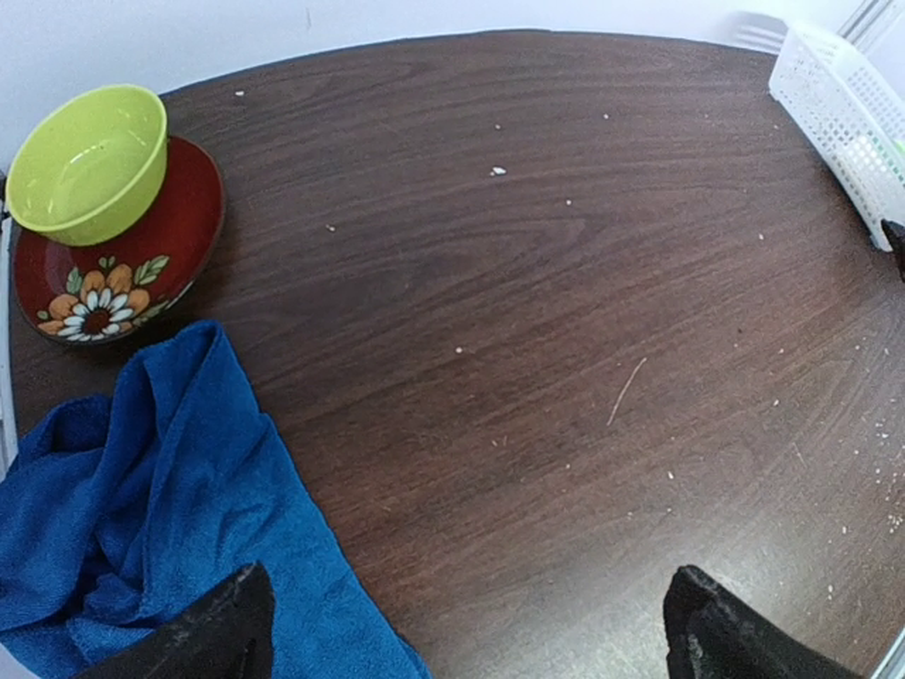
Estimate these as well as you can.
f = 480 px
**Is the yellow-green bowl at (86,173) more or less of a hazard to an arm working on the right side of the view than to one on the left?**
less

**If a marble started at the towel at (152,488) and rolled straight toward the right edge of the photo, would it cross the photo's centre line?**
yes

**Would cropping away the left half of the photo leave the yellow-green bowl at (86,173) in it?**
no

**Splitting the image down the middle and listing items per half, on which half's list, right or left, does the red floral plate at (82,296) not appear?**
right

